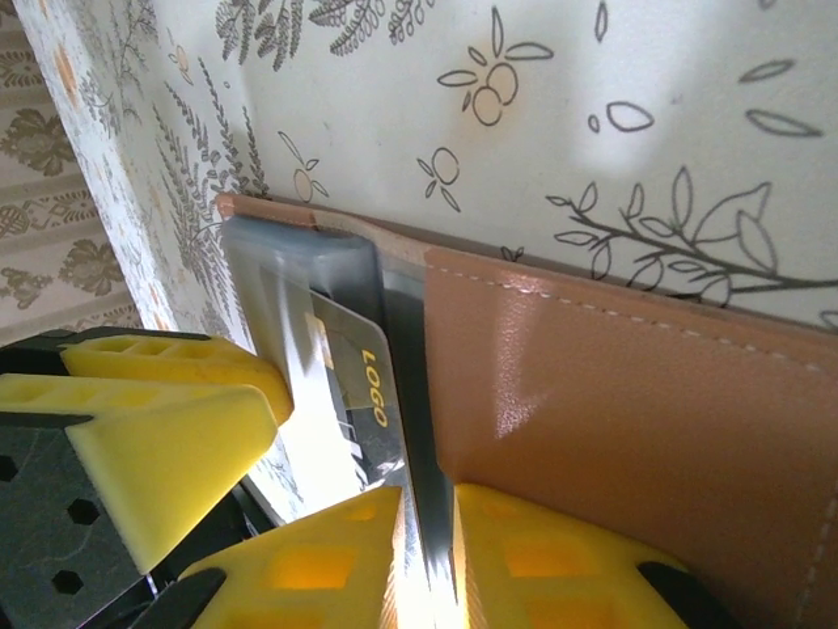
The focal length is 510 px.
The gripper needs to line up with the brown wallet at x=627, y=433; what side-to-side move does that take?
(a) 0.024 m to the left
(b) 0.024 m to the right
b
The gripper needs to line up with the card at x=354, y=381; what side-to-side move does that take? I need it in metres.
0.015 m to the left
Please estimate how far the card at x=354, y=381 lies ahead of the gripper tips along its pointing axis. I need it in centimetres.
1.8 cm
